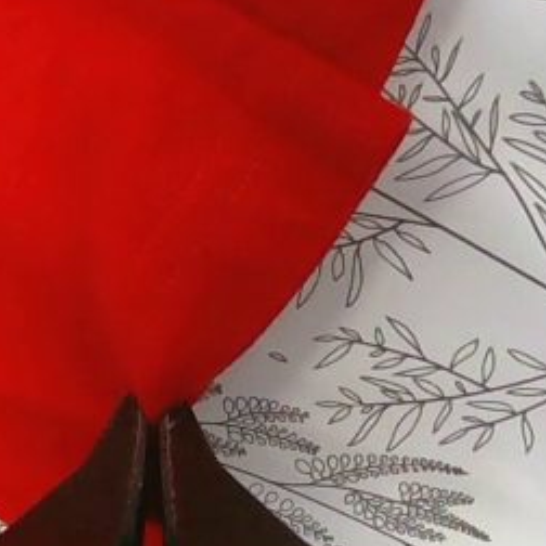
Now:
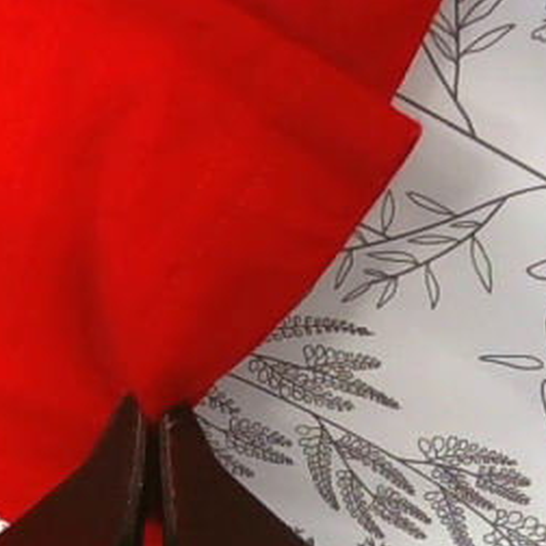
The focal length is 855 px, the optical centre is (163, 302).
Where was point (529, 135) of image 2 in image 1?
out of view
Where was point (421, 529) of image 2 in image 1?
out of view
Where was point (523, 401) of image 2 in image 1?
out of view
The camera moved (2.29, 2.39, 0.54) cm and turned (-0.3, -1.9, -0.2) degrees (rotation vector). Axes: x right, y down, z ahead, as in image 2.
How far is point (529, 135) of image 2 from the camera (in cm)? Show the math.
Same point in image 1: out of view, so can't triangulate
Depth by eye: about 12.2 cm
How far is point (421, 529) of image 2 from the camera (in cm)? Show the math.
Same point in image 1: out of view, so can't triangulate
Depth by eye: about 15.0 cm
